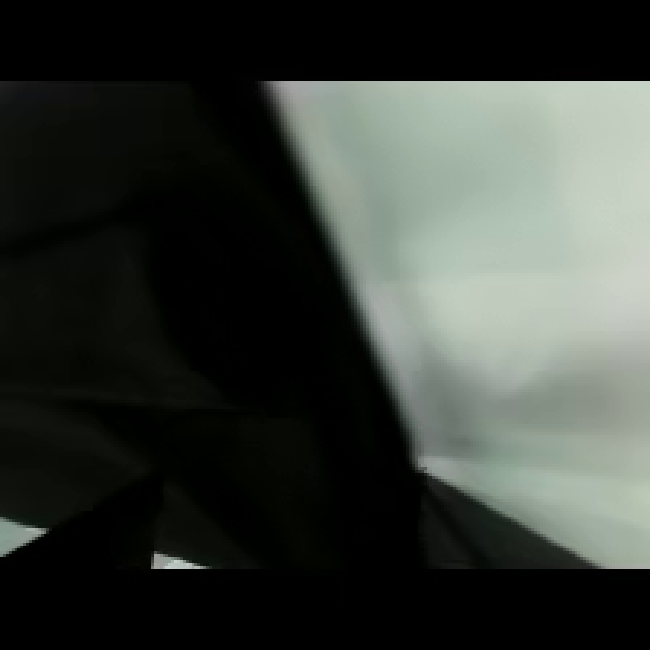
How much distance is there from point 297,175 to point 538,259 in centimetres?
5.8

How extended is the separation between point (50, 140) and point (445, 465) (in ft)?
0.469

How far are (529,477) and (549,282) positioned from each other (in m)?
0.056

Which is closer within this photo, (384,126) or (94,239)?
(384,126)

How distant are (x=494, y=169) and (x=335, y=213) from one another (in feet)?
0.129

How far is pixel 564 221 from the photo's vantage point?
0.422 feet

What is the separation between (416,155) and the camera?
0.454 feet

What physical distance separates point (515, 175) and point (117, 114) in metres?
0.101

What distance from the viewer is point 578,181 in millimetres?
123

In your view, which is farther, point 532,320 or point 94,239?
point 94,239

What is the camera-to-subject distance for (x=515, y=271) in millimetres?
140

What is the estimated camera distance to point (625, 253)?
125 mm

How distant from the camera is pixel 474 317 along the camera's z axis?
15.2 centimetres

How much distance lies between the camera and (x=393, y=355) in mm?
172

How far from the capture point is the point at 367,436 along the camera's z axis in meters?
0.194

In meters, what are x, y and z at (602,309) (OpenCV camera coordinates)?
(0.064, -0.011, 0.134)

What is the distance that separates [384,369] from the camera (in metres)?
0.177

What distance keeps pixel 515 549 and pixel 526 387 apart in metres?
0.038

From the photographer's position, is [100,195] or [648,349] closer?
[648,349]

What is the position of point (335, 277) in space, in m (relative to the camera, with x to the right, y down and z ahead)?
(0.013, -0.021, 0.168)

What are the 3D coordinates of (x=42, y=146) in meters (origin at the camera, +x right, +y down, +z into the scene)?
(-0.068, -0.061, 0.190)
